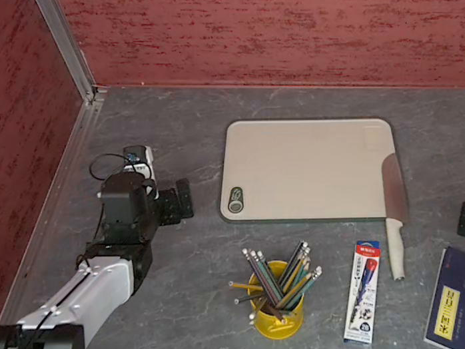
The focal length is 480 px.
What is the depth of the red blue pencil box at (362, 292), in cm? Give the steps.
Opposite edges: (357, 343), (368, 240)
Real span: about 19.1 cm
Apparent span = sqrt((368 - 357)^2 + (343 - 240)^2) = 104 px
Distance from the camera = focal length * real span / apparent span = 480 * 19.1 / 104 = 88.2 cm
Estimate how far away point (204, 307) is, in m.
0.88
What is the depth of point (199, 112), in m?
1.19
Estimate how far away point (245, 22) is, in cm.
111.5
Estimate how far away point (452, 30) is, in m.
1.13
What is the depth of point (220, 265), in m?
0.94
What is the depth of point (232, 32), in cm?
113.5
